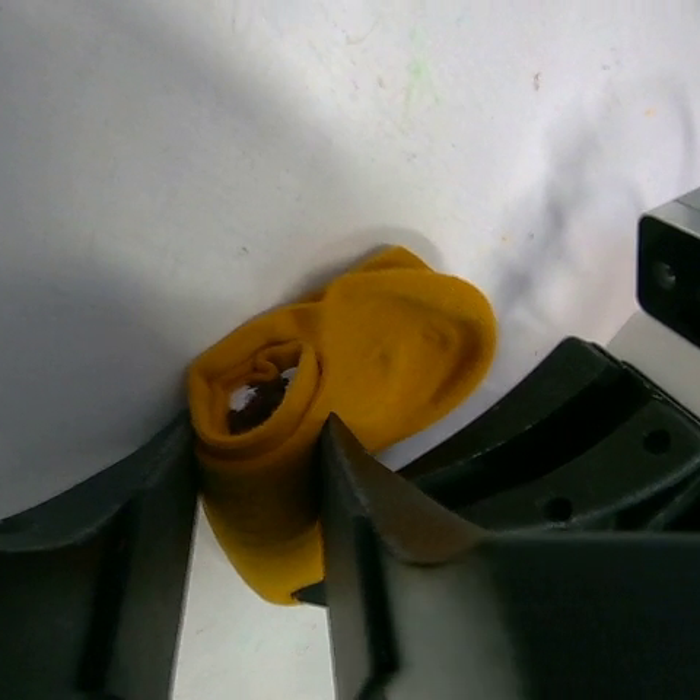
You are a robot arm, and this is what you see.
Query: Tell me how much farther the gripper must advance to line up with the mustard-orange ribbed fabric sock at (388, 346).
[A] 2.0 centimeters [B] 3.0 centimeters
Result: [B] 3.0 centimeters
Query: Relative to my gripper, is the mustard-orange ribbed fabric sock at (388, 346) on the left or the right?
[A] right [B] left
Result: [A] right
